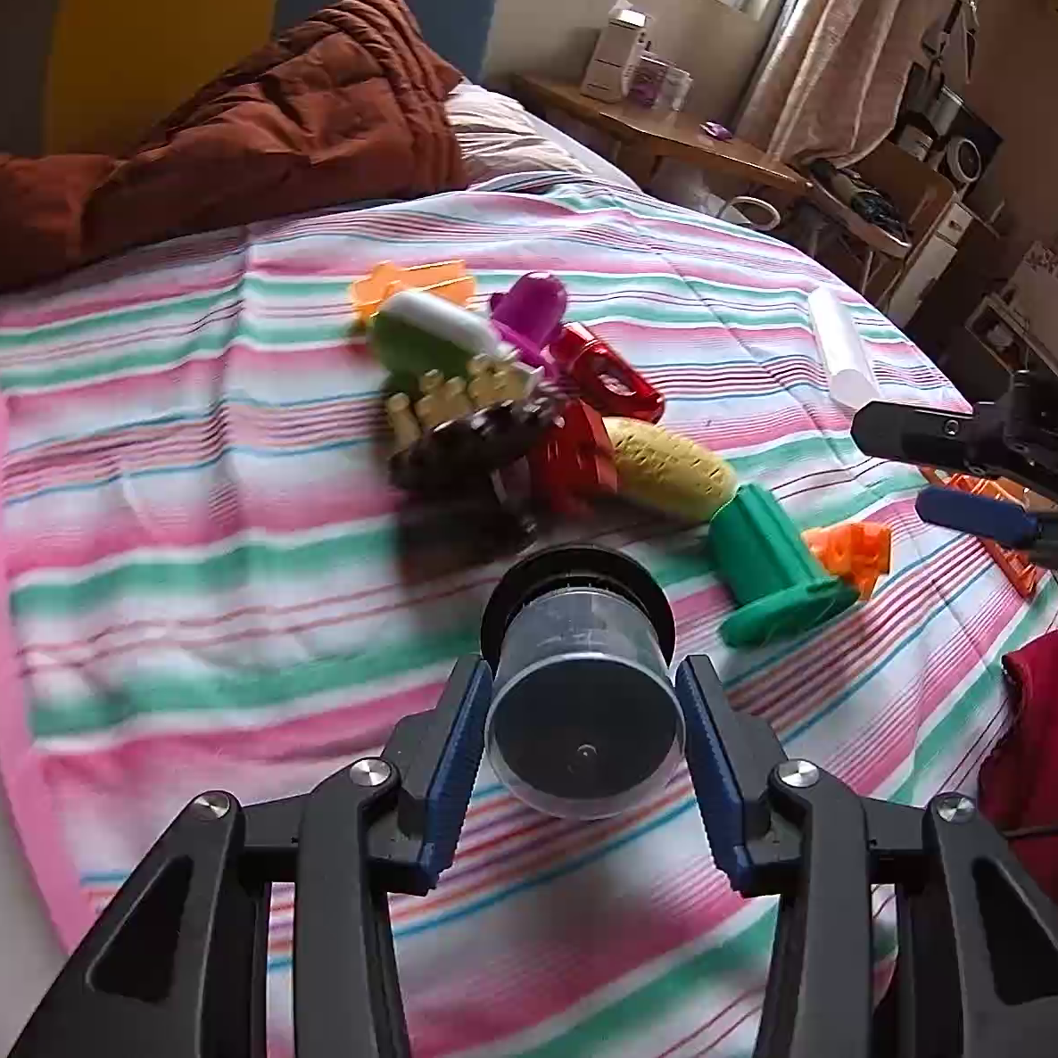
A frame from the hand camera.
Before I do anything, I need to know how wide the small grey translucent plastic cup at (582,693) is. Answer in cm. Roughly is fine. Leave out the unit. 3
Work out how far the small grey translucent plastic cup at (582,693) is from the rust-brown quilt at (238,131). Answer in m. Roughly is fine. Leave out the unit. 0.42
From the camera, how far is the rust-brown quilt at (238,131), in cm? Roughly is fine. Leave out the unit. 25
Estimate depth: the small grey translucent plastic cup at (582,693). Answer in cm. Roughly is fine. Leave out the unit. 10
